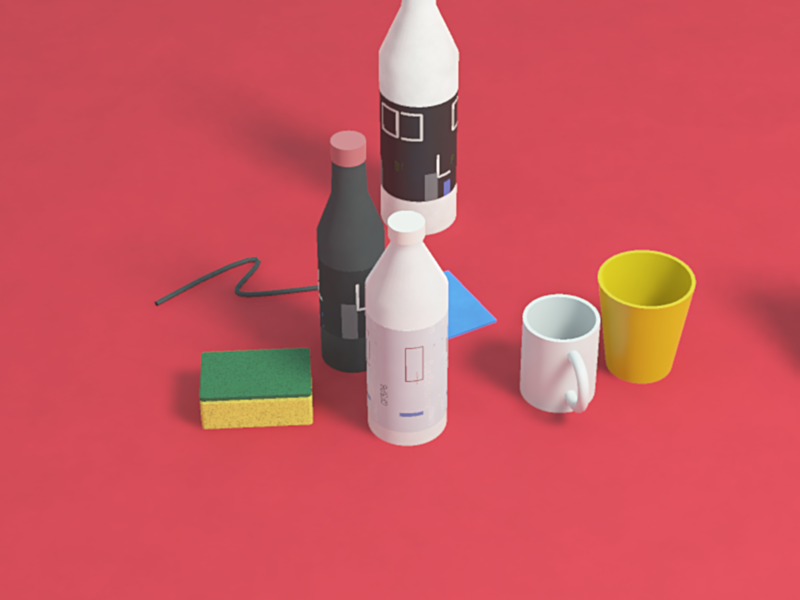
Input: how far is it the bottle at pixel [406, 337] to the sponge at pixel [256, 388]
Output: Around 0.16 meters
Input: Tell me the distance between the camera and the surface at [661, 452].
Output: Around 1.59 meters
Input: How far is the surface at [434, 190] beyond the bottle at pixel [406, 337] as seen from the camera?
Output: Around 0.29 meters
